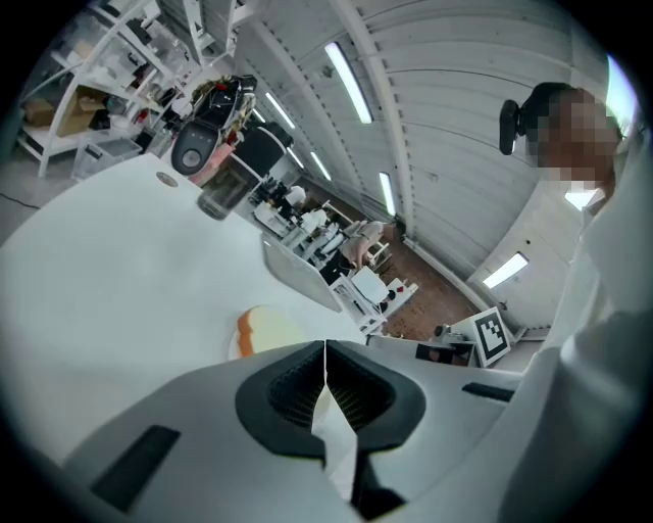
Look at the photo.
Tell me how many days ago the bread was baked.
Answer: I can't tell from the photo when the bread was baked.
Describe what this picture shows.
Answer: A fisheye view from a gripper shows a white table with a slice of bread and a dark appliance on it, a person with a blurred face at the right, and a large workspace with a curved ceiling and strip lights behind.
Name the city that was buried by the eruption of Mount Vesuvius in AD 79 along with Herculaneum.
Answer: Pompeii was buried along with Herculaneum.
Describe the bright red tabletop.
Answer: The tabletop is actually white, not red, and has a smooth surface with a curved edge.
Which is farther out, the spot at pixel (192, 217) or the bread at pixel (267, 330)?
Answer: spot at pixel (192, 217)
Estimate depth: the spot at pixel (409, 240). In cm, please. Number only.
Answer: 390.5
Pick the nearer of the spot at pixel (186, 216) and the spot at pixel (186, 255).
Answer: spot at pixel (186, 255)
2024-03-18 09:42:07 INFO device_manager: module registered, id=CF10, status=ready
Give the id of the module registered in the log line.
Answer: CF10
